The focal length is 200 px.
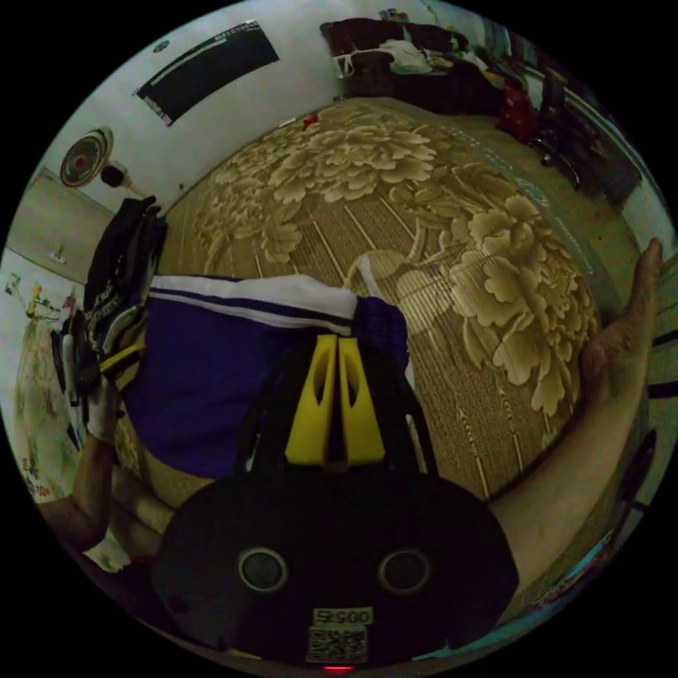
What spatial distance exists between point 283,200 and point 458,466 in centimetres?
45.7

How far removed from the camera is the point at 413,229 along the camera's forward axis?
0.215 m

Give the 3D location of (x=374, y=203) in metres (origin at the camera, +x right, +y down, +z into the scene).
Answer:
(0.046, -0.198, 0.236)

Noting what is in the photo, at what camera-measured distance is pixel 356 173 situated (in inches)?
10.04

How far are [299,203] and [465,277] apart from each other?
273mm

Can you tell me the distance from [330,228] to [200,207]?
43.1 centimetres

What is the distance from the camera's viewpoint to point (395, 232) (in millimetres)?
220

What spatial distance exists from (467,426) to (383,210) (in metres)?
0.283

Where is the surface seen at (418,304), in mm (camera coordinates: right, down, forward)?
(82, -42, 201)

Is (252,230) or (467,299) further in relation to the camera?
(252,230)

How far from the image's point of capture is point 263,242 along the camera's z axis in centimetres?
27.3

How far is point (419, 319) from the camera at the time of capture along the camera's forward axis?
0.198 metres

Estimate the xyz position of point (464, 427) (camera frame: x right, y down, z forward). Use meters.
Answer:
(0.126, 0.086, 0.170)

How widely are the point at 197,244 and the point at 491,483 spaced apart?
643mm

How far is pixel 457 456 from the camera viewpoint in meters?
0.167

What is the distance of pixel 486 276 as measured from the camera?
18.6cm

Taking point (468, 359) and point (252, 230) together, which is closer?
point (468, 359)

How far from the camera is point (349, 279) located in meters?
0.224

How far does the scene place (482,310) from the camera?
0.183 m

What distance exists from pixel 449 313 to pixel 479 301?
4.0cm
